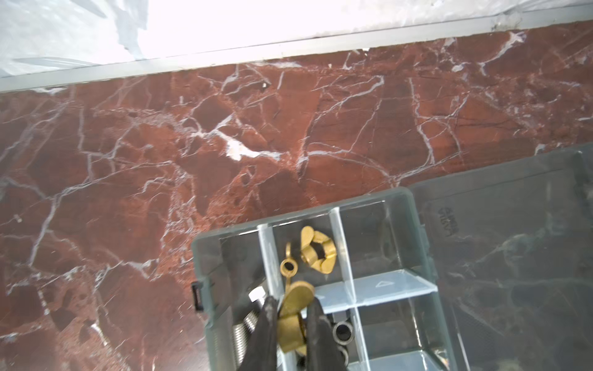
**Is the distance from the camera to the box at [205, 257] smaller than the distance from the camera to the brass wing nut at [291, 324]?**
nope

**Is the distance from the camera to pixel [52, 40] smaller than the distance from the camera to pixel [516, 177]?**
nope

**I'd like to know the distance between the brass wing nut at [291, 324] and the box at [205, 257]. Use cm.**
13.2 cm

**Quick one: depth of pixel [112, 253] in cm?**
24.1 cm

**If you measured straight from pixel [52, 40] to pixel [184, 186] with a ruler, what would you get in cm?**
23.6 cm

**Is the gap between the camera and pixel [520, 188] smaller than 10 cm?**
nope

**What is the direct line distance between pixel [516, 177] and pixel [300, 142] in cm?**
22.8 cm

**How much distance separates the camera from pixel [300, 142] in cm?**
23.9 cm

